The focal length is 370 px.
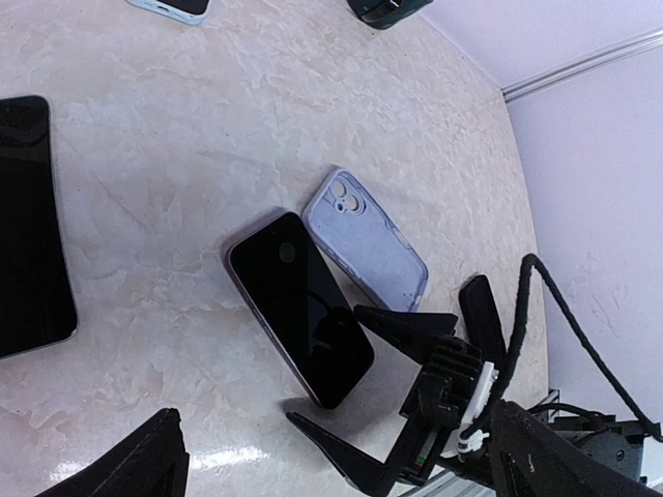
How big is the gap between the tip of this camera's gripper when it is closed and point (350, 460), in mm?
141

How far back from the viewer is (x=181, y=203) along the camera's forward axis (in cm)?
22.6

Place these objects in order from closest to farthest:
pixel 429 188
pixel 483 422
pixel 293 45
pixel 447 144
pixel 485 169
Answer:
pixel 483 422 < pixel 293 45 < pixel 429 188 < pixel 447 144 < pixel 485 169

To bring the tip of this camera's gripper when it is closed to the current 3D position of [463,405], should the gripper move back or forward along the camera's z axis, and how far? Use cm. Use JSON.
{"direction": "forward", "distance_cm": 6.4}

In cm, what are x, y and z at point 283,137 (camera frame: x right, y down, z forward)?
(-4.1, -9.3, 29.4)

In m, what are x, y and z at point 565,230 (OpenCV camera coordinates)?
(0.521, -0.042, 0.707)

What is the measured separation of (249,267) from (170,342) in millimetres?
72

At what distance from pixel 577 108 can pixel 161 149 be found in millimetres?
879

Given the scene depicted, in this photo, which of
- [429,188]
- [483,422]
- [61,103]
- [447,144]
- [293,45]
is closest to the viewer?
[483,422]

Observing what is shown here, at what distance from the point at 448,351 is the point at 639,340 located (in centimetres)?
70.5

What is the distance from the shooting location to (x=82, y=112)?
7.32 inches

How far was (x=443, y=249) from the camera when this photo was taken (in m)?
0.423

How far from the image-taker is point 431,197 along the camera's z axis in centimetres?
42.8

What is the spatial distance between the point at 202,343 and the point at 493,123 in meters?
0.677

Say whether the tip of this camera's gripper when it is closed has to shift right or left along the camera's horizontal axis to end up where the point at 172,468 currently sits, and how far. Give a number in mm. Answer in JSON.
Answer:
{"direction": "left", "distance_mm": 47}

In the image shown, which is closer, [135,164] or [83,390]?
[83,390]

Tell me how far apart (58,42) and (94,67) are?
37 mm

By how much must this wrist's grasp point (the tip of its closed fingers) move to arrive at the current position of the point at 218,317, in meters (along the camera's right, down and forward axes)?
(-0.076, -0.006, 0.134)

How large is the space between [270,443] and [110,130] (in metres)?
0.238

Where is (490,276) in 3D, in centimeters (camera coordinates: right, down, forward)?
(23.0, 4.0, 50.0)

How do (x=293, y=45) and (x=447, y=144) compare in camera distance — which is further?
(x=447, y=144)

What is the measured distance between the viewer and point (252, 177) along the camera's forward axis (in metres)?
0.267

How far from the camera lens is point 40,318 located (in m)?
0.149

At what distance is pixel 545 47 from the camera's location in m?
0.637

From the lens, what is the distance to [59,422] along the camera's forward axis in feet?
0.481

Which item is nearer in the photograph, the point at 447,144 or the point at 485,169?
the point at 447,144

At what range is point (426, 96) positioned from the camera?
1.580ft
